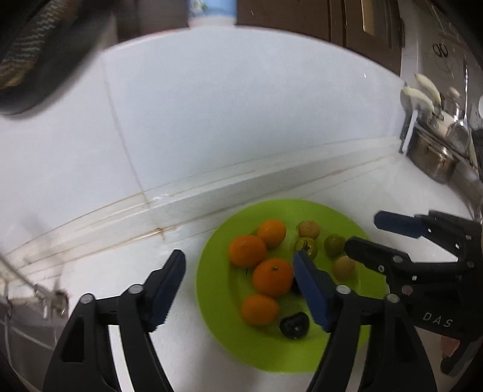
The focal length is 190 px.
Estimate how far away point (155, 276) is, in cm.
8.2
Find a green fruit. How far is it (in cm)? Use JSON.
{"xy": [334, 242], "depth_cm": 19.4}
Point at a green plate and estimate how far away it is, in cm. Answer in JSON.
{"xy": [223, 285], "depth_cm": 18.0}
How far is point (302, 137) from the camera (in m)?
0.271
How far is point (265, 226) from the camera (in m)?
0.211
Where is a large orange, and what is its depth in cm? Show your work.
Position in the image: (247, 251)
Edges: (228, 251), (267, 251)
Size in pixels = 267 - 228 = 39 px
Actual size: about 4.1 cm
Depth = focal length * actual size / size in pixels = 190 * 4.1 / 39 = 20.0 cm
